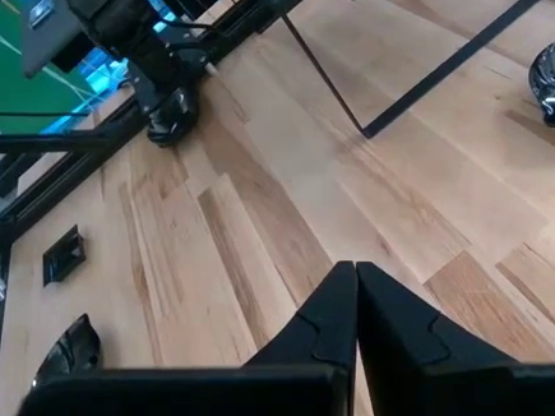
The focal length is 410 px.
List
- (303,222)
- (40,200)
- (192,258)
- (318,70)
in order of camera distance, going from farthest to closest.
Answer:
(40,200)
(318,70)
(192,258)
(303,222)

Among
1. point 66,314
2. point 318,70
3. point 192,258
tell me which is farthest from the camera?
point 66,314

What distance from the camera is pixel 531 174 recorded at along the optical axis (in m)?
0.27

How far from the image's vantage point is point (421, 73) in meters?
0.38

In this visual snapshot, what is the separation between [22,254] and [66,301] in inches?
7.16

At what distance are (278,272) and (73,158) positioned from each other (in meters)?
0.46

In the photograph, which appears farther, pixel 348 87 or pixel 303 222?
pixel 348 87

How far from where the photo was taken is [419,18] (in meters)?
0.42

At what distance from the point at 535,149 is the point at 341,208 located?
0.15 metres

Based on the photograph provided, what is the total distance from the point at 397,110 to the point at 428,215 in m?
0.12

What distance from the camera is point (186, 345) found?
14.66 inches

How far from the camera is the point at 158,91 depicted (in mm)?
613

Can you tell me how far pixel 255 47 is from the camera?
0.58 metres

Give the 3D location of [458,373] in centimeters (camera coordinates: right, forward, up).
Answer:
(2.0, 4.5, -1.9)

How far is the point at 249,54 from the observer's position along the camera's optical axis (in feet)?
1.91

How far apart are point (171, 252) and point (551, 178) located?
357 millimetres

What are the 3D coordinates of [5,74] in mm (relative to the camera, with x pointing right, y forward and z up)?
(-1841, 3007, 911)

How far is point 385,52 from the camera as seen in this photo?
1.390 feet

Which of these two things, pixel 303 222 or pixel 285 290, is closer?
pixel 285 290

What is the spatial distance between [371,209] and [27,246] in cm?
54.6

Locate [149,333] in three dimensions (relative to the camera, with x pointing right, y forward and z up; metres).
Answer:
(-0.119, 0.406, -0.119)

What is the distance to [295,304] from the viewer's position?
1.081 feet

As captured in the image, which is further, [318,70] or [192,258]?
[318,70]
